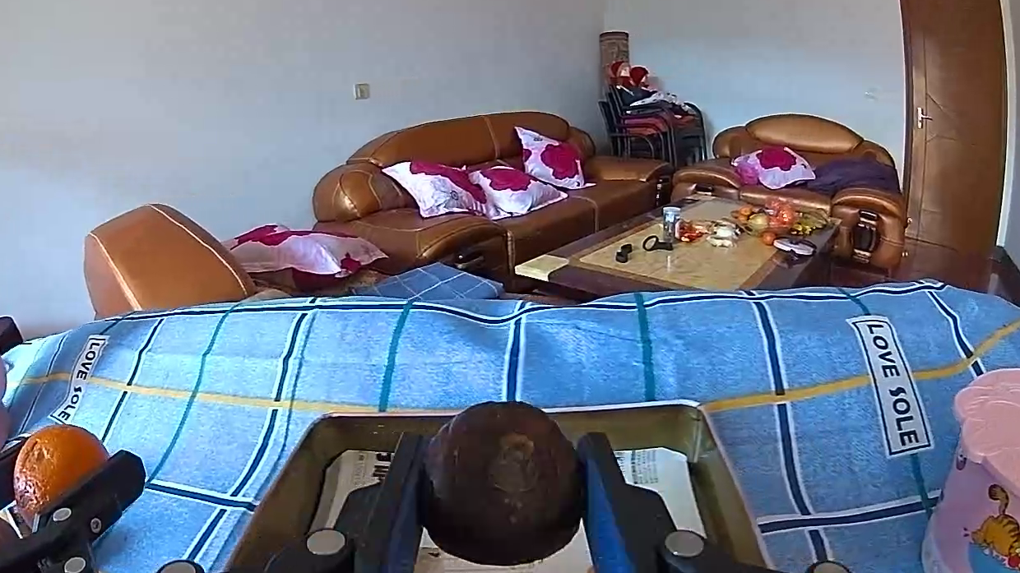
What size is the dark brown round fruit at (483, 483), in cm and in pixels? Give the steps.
True size: about 3.3 cm
Endpoints: (422, 483), (582, 483)
Size in pixels = 582 - 422 = 160 px
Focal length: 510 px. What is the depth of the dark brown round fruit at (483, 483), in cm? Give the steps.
Distance from the camera = focal length * true size / size in pixels = 510 * 3.3 / 160 = 10.5 cm
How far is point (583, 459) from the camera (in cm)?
10.5
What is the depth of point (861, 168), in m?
2.475
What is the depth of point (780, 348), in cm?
26.4
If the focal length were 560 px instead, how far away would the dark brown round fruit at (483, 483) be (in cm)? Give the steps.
Distance from the camera = focal length * true size / size in pixels = 560 * 3.3 / 160 = 11.6 cm
